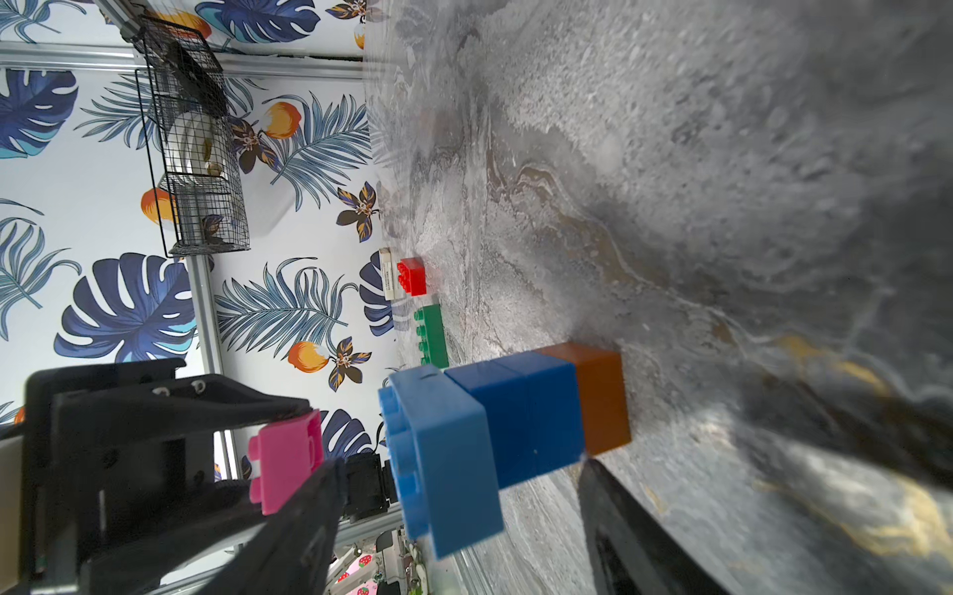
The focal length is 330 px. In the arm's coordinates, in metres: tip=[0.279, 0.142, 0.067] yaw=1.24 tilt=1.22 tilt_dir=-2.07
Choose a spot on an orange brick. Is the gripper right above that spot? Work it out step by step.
Orange brick: pixel (601, 397)
Going straight down, the gripper lands at: (559, 451)
Error right in the image ~ -0.008 m, ignoring height (the point only appears right of the landing spot because of the viewpoint)
Error up in the image ~ 0.008 m
Image right, in the arm's axes = (cos(yaw), sin(yaw)) = (cos(1.24), sin(1.24)) = (0.325, 0.946)
Image up, in the arm's axes = (-sin(yaw), cos(yaw)) = (-0.946, 0.325)
Move = error right * image right + error up * image up = -0.008 * (0.325, 0.946) + 0.008 * (-0.946, 0.325) = (-0.010, -0.005) m
New position = tip + move = (0.279, 0.142) + (-0.010, -0.005) = (0.269, 0.137) m
Distance to move = sqrt((-0.010)**2 + (-0.005)**2) = 0.011 m
Lined up (within 0.02 m)? 0.011 < 0.02, so yes
